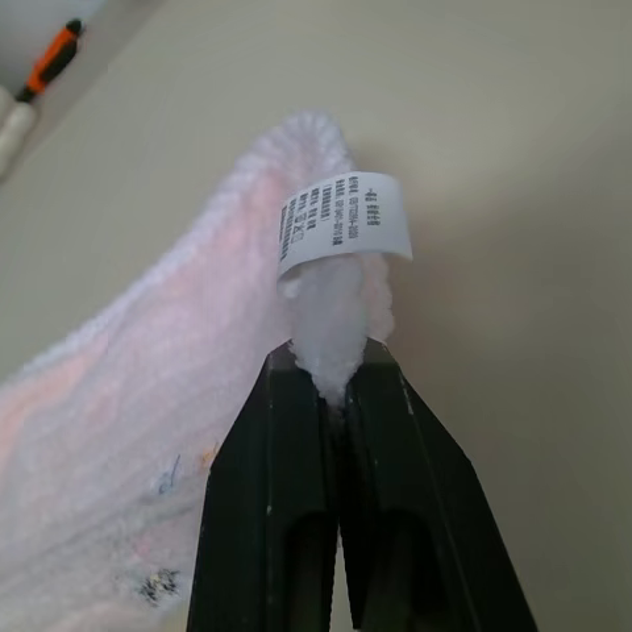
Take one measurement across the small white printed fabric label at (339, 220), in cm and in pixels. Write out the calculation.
True span: about 2.4 cm
Edge pixels: (278, 229), (405, 212)
Span in the image = sqrt((405 - 278)^2 + (229 - 212)^2) = 128 px
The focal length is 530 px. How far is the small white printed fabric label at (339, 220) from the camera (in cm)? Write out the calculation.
Distance = focal length * true span / span in the image = 530 * 2.4 / 128 = 9.9 cm
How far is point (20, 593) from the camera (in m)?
0.155
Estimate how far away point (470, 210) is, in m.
0.137
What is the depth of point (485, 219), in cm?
13.3
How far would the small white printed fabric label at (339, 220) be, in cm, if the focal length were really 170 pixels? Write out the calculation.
Distance = focal length * true span / span in the image = 170 * 2.4 / 128 = 3.2 cm
